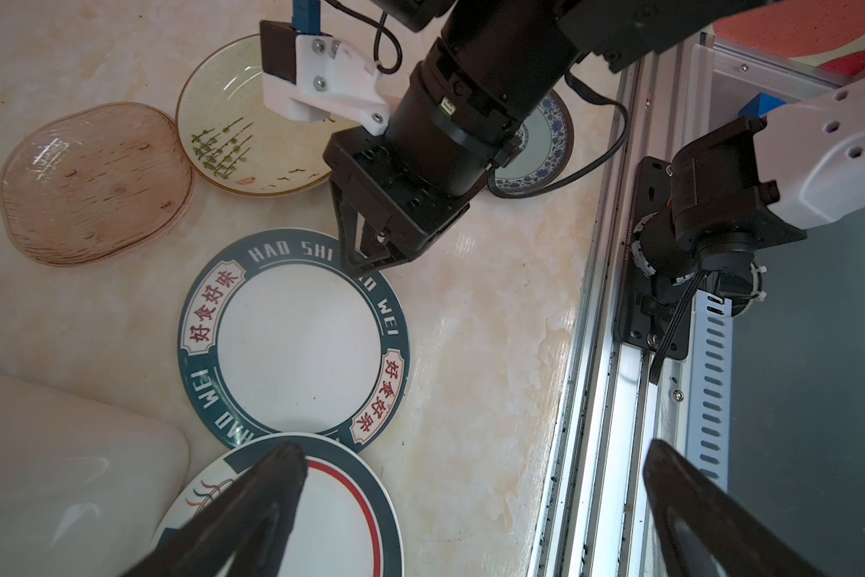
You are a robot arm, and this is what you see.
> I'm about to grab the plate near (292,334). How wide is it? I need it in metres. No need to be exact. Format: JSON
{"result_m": 0.20}
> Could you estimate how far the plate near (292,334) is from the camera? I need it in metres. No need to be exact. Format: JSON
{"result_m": 0.31}
